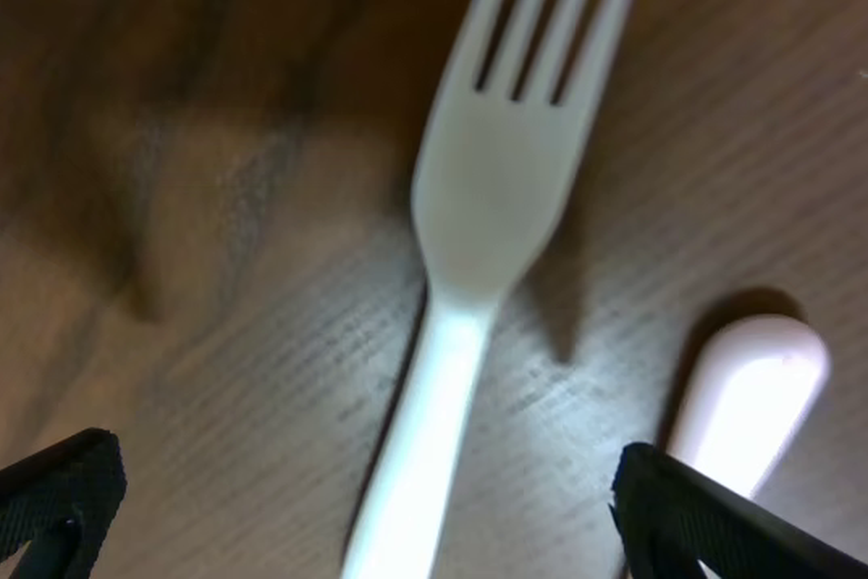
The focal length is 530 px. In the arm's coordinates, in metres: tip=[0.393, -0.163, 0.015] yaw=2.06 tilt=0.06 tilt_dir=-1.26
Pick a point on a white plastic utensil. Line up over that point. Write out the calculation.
White plastic utensil: at (762, 366)
Spot straight below the gripper: (370, 395)
Error right in the picture: about 0.076 m
Error up in the picture: about 0.016 m
Picture right, in the arm's axes = (cos(yaw), sin(yaw)) = (cos(2.06), sin(2.06)) = (-0.470, 0.883)
Picture up, in the arm's axes = (-sin(yaw), cos(yaw)) = (-0.883, -0.470)
Move = error right * picture right + error up * picture up = 0.076 * (-0.470, 0.883) + 0.016 * (-0.883, -0.470) = (-0.050, 0.060) m
Target = tip + move = (0.393, -0.163) + (-0.050, 0.060) = (0.343, -0.103) m
Distance to move = sqrt((-0.050)^2 + 0.060^2) = 0.078 m
Lined up to begin with (within 0.02 m)? 0.078 >= 0.02, so no
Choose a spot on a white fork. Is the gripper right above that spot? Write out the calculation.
White fork: at (503, 144)
Spot straight below the gripper: (370, 395)
Error right in the picture: about 0.023 m
Error up in the picture: about 0.056 m
Picture right, in the arm's axes = (cos(yaw), sin(yaw)) = (cos(2.06), sin(2.06)) = (-0.470, 0.883)
Picture up, in the arm's axes = (-sin(yaw), cos(yaw)) = (-0.883, -0.470)
Move = error right * picture right + error up * picture up = 0.023 * (-0.470, 0.883) + 0.056 * (-0.883, -0.470) = (-0.060, -0.006) m
Target = tip + move = (0.393, -0.163) + (-0.060, -0.006) = (0.333, -0.169) m
Distance to move = sqrt((-0.060)^2 + (-0.006)^2) = 0.060 m
Lined up (within 0.02 m)? 0.060 >= 0.02, so no
